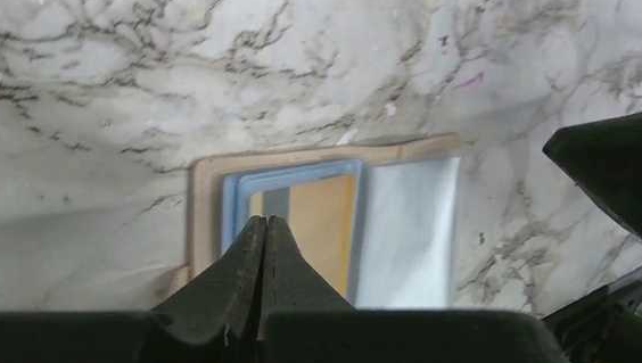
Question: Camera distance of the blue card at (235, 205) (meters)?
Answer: 0.184 meters

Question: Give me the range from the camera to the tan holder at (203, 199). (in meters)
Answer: 0.181 meters

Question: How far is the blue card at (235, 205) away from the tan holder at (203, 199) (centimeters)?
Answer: 1.2 centimeters

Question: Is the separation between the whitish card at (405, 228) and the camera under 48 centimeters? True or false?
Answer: true

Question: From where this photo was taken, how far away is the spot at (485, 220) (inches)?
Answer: 12.6 inches

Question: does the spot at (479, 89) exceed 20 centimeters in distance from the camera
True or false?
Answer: true

